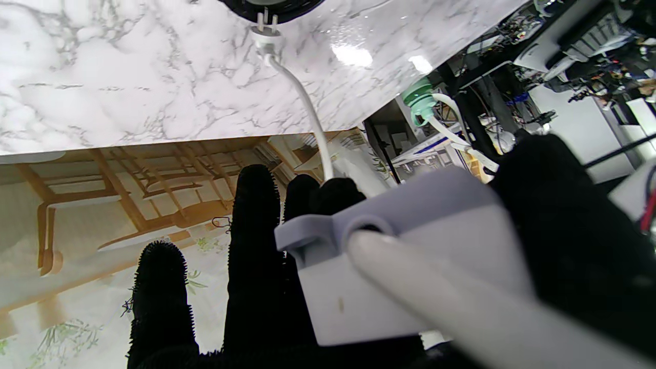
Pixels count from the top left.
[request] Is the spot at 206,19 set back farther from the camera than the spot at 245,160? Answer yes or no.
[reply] No
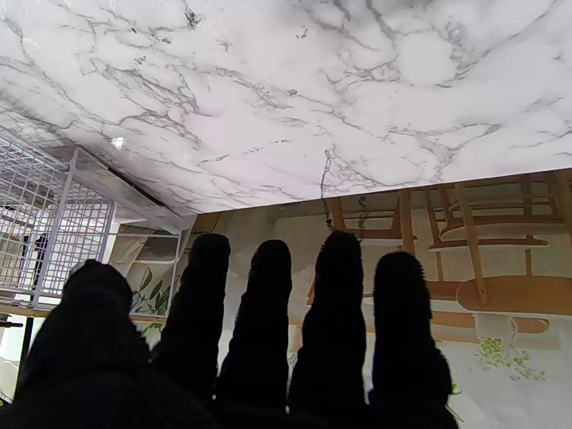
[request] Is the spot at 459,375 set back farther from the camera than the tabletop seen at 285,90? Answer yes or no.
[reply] Yes
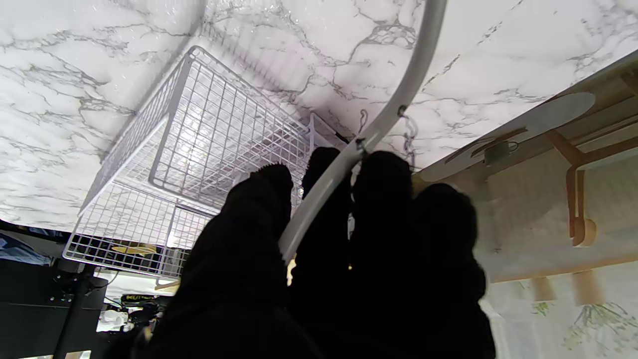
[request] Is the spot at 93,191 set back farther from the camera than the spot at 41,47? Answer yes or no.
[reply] Yes
